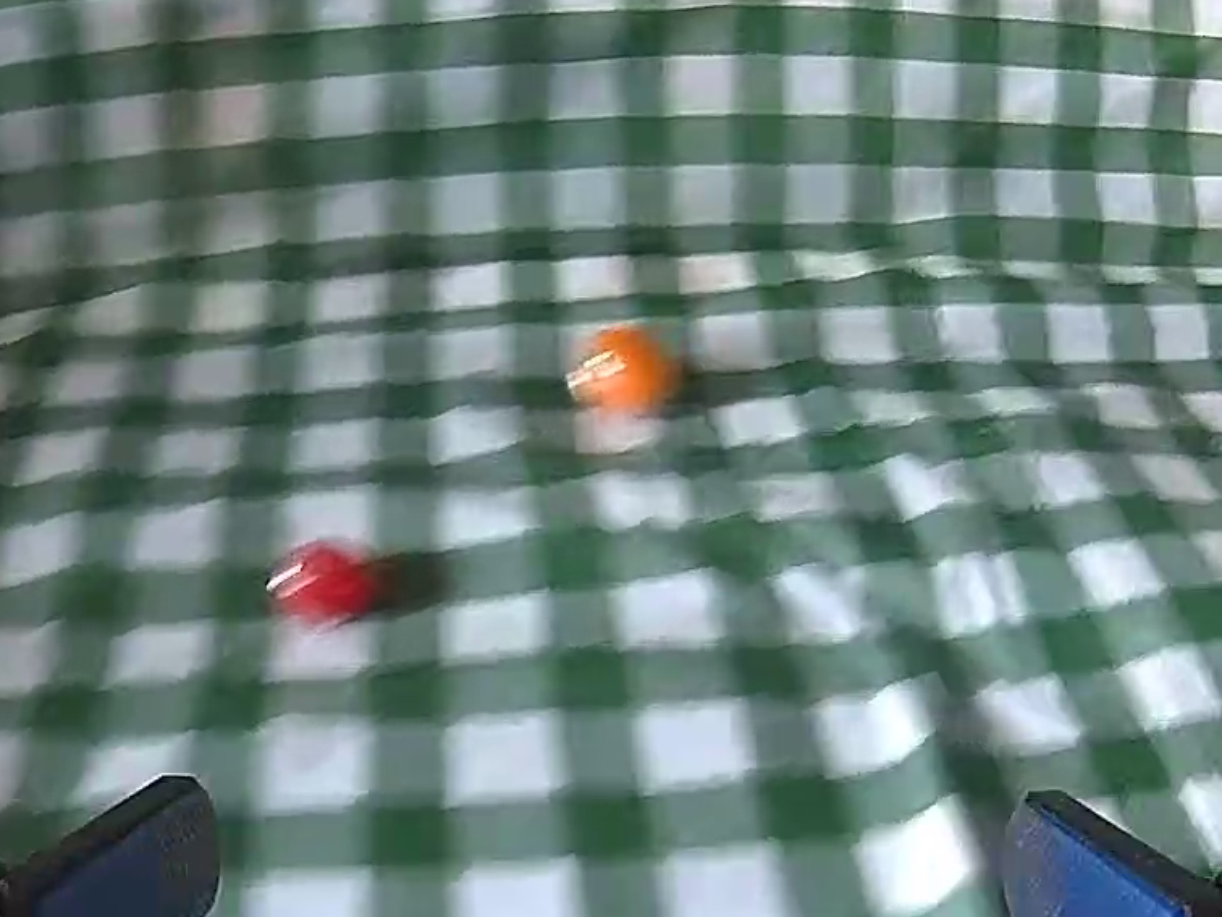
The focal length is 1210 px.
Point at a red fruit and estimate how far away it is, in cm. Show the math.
Location: (317, 584)
Endpoints: (269, 583), (379, 583)
Apparent span = 379 − 269 = 110 px
Real span ≈ 3.9 cm
Depth = focal length × real span / apparent span = 1210 × 3.9 / 110 = 42.9 cm
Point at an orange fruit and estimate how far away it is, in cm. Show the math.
Location: (623, 372)
Endpoints: (583, 351), (670, 397)
Apparent span = √((670 − 583)² + (397 − 351)²) = 98 px
Real span ≈ 4.2 cm
Depth = focal length × real span / apparent span = 1210 × 4.2 / 98 = 51.9 cm
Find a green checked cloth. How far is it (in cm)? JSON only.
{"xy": [1108, 44], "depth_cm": 58.7}
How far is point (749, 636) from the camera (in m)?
0.413
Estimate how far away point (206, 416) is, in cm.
50.5
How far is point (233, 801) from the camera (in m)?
0.350
